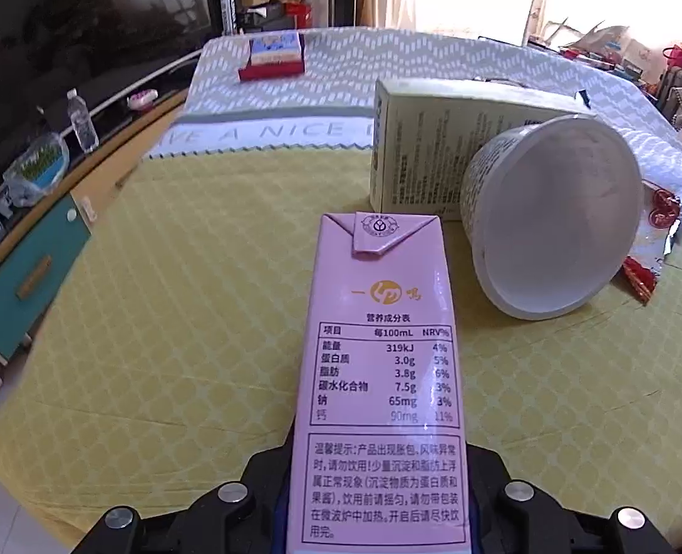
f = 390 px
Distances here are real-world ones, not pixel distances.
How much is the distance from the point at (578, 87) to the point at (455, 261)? approximately 419 millimeters
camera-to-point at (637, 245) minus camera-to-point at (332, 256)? approximately 70 millimeters
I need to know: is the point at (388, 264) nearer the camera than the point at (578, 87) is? yep
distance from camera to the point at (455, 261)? approximately 184 millimeters
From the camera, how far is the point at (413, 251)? approximately 114 millimeters
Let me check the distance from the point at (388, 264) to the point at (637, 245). approximately 182 millimeters
